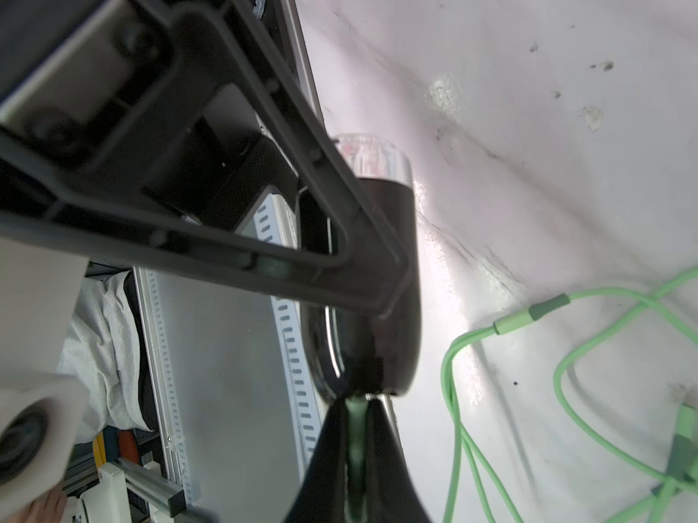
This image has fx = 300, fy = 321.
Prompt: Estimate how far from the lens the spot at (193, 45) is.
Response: I'd estimate 57 mm.

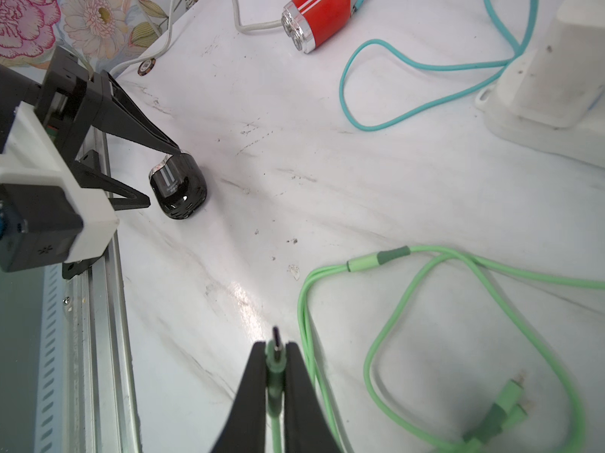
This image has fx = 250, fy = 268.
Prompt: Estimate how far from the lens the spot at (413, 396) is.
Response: I'd estimate 162 mm.

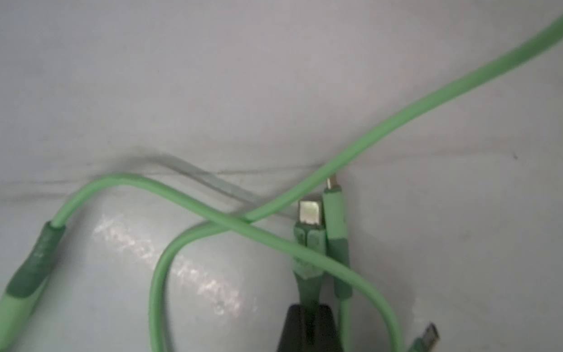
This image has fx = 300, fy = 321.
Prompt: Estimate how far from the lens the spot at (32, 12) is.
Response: I'd estimate 103 mm.

